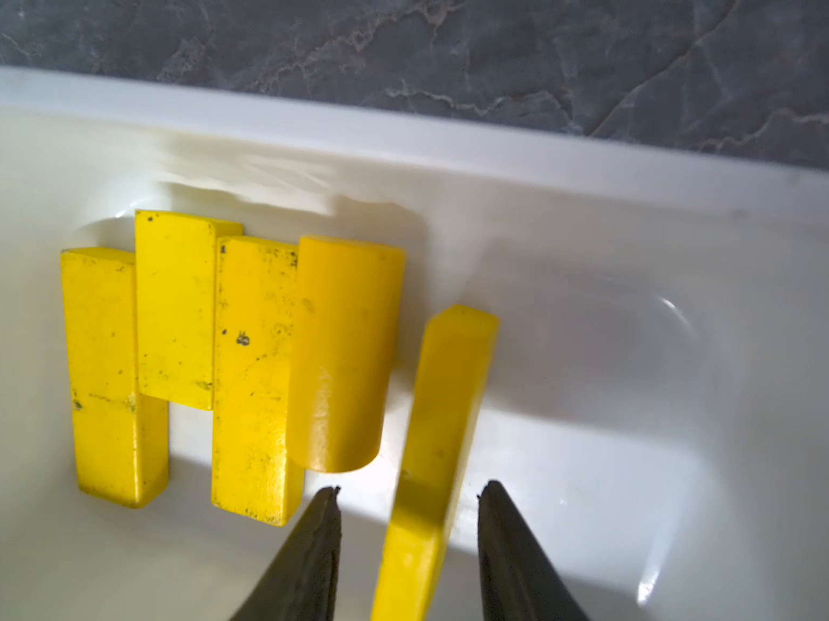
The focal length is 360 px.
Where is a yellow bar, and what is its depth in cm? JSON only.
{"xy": [119, 418], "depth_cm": 13.1}
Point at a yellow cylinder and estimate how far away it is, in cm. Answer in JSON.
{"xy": [351, 273], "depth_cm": 9.1}
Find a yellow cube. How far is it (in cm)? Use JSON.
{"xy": [258, 483], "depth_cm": 12.3}
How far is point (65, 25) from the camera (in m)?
0.129
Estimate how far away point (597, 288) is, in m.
0.106
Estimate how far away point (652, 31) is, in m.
0.095
